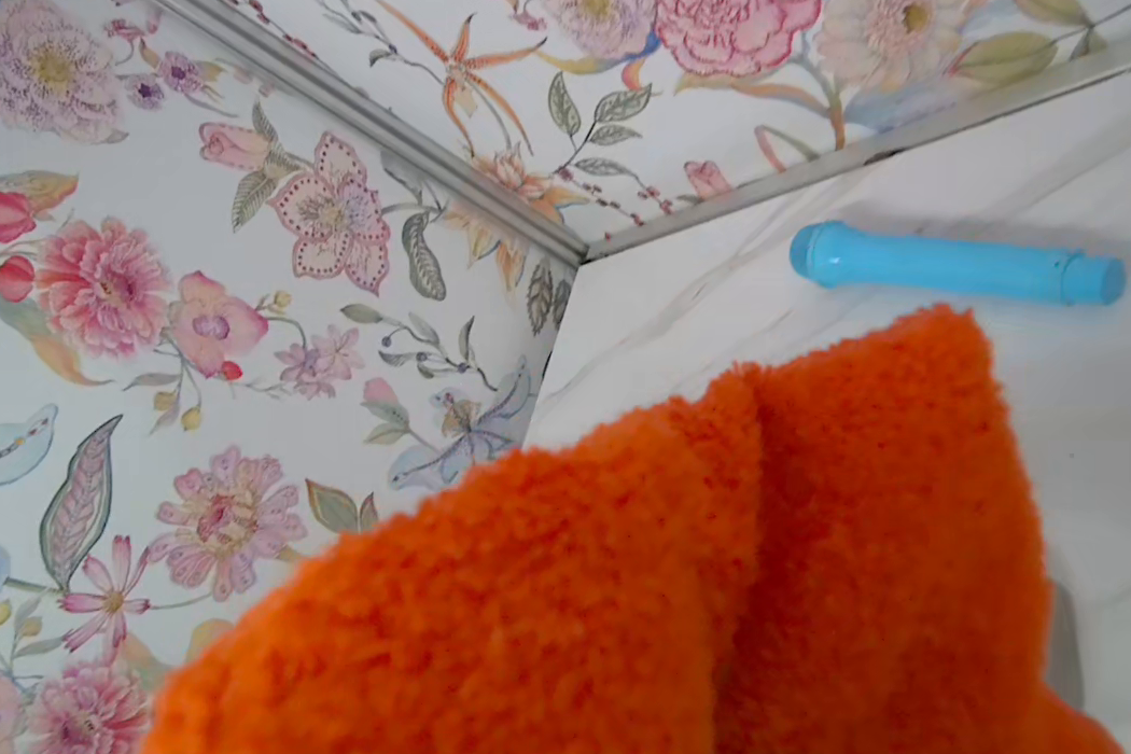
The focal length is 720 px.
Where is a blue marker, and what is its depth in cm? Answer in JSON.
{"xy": [839, 254], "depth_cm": 54.0}
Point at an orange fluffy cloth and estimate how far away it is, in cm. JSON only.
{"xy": [530, 617], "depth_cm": 6.3}
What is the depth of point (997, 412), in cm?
9.5
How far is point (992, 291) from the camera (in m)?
0.455
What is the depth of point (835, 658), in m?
0.088
